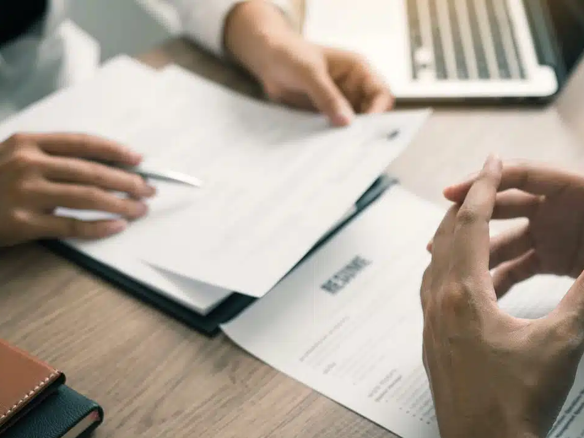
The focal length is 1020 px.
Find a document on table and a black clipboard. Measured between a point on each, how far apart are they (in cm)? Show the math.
Document on table: pixel (259, 181), depth ≈ 77.1 cm
Black clipboard: pixel (178, 307), depth ≈ 70.4 cm
Difference across the image ≈ 10.5 cm
Depth difference = 77.1 - 70.4 = 6.7 cm
Distance = √(difference across the image² + depth difference²) = √(10.5² + 6.7²) = 12.5 cm
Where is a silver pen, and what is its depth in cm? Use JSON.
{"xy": [158, 174], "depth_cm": 78.3}
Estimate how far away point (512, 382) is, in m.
0.590
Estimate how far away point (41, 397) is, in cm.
62.4
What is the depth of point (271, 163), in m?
0.789
